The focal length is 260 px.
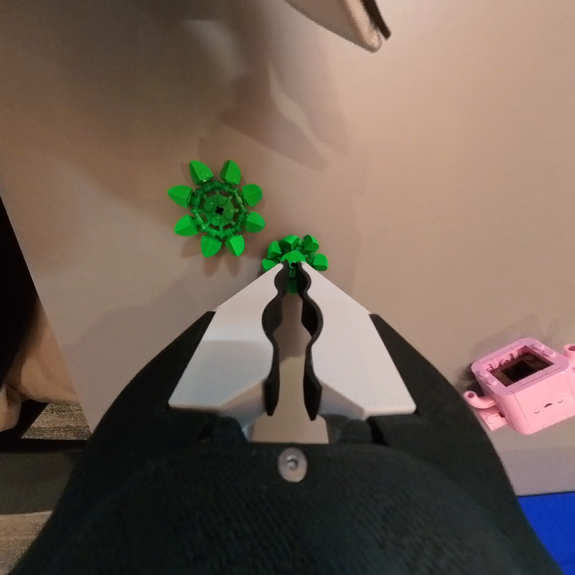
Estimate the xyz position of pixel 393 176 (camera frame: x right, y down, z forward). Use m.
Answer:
(0.063, -0.066, 0.150)

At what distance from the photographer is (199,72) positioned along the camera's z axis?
0.133 metres

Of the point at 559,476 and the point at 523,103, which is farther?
the point at 559,476

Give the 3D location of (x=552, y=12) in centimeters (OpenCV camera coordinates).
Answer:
(13.1, -13.6, 12.3)

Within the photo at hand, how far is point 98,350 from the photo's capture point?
0.191 m

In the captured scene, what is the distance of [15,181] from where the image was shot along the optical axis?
15.1cm

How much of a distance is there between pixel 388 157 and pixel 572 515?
14.01 inches

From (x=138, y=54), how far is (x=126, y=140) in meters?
0.040

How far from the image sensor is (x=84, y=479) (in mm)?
52

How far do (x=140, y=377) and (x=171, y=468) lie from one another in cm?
3.0

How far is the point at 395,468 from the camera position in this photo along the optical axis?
49 mm

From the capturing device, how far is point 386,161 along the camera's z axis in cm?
14.7

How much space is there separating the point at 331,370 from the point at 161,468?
45 millimetres

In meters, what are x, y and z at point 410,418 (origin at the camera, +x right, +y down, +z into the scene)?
(0.030, 0.031, 0.061)

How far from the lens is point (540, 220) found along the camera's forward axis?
0.519 ft

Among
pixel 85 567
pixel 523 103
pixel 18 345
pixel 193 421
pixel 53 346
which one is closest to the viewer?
pixel 85 567

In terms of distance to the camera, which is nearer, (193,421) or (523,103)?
(193,421)

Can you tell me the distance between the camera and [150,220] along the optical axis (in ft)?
0.521

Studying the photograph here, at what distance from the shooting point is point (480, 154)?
0.477 feet

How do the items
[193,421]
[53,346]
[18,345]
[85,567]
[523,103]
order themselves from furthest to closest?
[53,346], [18,345], [523,103], [193,421], [85,567]

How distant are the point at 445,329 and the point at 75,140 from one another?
0.261 m

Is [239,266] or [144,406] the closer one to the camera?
[144,406]

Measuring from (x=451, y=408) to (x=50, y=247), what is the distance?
22.0cm
